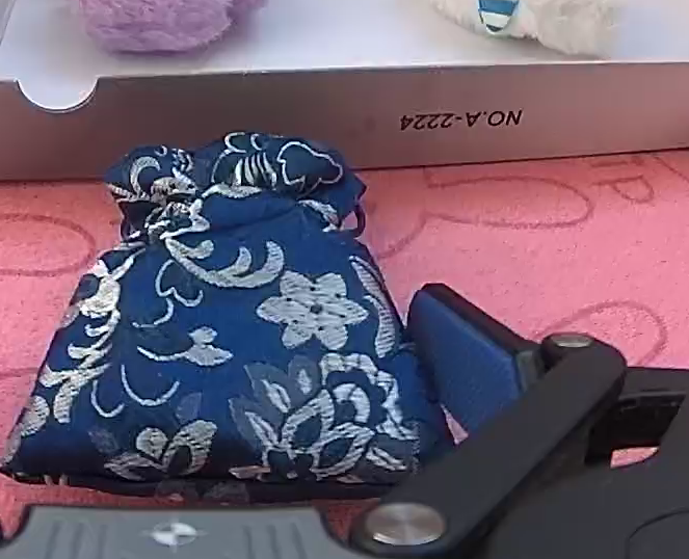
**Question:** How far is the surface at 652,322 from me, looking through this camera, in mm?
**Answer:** 192

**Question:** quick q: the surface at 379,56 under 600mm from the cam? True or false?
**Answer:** True.

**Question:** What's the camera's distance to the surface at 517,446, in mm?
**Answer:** 82

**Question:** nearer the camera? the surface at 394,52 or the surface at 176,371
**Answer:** surface at 176,371

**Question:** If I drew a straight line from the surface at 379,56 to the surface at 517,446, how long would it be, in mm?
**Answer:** 201

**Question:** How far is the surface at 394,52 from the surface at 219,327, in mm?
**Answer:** 158

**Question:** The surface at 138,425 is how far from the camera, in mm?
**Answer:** 124

